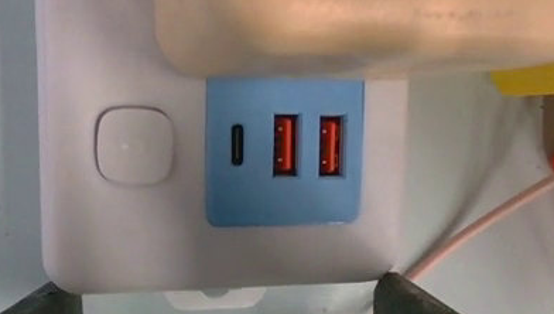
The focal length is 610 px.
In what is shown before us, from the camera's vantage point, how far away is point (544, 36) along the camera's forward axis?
8.1 centimetres

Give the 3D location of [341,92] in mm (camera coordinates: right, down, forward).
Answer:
(12, -12, 123)

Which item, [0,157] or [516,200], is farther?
[516,200]

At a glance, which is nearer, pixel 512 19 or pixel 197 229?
pixel 512 19

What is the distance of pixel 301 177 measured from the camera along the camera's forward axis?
124 millimetres

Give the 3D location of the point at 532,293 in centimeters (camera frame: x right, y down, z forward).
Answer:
(7.6, 4.1, 18.3)

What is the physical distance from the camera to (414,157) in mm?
170

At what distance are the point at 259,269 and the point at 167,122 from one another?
0.117 ft

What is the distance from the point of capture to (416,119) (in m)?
0.17

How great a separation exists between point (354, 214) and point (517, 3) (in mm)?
60

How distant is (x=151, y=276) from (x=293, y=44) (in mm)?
64

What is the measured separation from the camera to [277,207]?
124mm

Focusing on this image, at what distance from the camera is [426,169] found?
172 mm

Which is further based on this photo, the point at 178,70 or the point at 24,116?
the point at 24,116

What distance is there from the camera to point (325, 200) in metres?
0.13

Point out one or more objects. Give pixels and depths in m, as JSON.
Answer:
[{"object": "white power strip", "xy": [84, 214], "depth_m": 0.115}]

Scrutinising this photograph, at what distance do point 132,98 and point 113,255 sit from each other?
31 millimetres

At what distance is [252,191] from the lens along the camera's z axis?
122 millimetres
